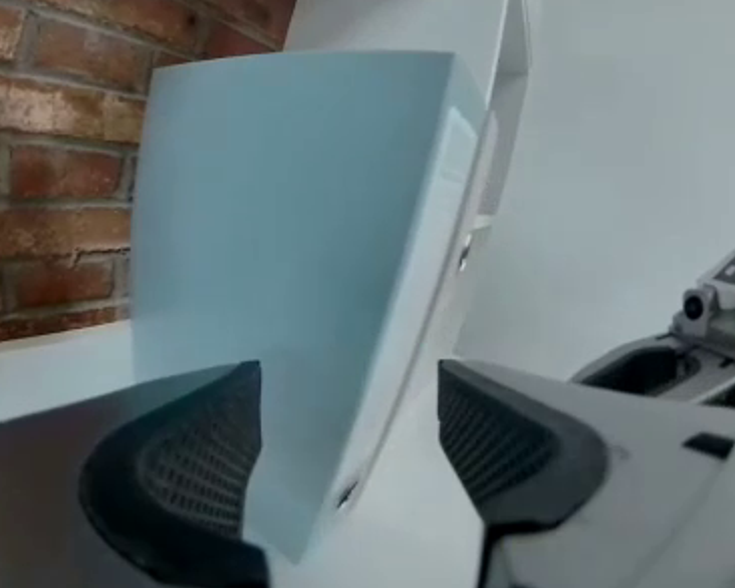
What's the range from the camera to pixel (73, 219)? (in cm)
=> 22.6 centimetres
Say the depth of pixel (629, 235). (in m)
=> 0.383 metres
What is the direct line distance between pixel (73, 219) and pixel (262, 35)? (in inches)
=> 12.7 inches
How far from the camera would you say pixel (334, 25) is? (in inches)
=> 8.4 inches
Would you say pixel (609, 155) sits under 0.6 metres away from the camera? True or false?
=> true
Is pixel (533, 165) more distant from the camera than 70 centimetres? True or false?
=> false
